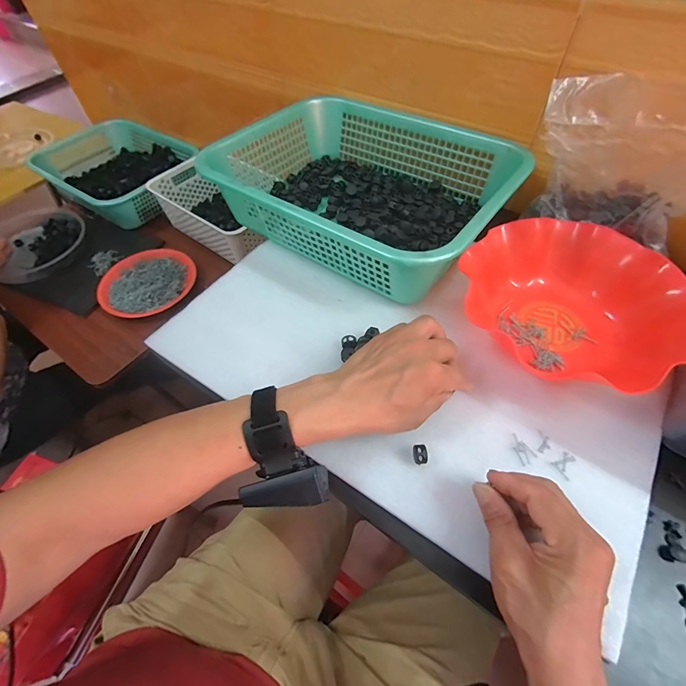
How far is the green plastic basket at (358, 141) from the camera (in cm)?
51.9
